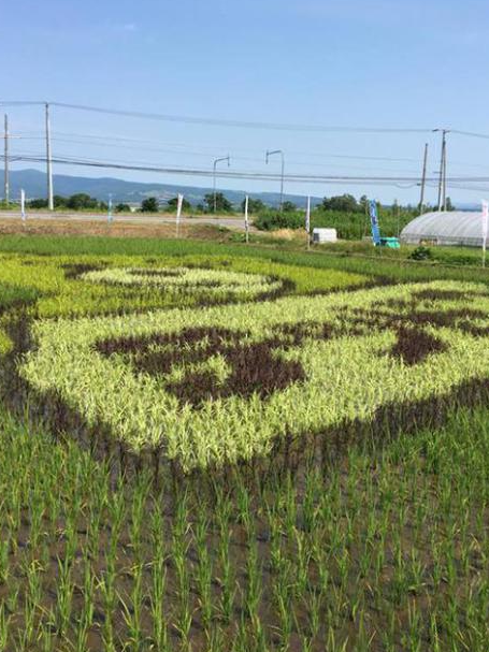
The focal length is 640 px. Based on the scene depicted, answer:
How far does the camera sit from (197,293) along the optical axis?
1273 centimetres

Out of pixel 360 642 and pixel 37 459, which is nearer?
pixel 360 642

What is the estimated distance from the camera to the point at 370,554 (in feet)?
12.1

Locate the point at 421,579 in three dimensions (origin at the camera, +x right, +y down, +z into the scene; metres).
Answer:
(0.95, 1.36, 3.48)

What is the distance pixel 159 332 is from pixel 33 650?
643 cm

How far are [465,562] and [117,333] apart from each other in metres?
6.37

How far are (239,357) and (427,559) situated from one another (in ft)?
14.0

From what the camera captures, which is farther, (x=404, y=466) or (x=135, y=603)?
(x=404, y=466)

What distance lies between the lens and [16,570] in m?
3.54

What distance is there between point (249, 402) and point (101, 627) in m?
3.20

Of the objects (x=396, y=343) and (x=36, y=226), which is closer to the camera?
(x=396, y=343)

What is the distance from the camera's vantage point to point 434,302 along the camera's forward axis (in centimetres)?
1220

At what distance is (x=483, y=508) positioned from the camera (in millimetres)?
3942

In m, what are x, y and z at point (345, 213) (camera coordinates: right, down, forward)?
(7.96, -8.90, 50.04)

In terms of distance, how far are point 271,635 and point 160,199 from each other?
58778 millimetres

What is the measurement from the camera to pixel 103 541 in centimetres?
382

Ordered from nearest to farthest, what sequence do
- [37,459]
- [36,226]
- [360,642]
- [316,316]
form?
1. [360,642]
2. [37,459]
3. [316,316]
4. [36,226]

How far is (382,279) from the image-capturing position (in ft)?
53.1

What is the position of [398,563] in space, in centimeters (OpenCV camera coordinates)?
(81, 125, 340)

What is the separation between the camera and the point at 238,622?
309 centimetres

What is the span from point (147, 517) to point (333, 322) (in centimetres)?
632

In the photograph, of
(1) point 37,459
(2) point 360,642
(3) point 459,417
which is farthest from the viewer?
(3) point 459,417

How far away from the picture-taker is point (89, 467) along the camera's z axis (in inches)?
176
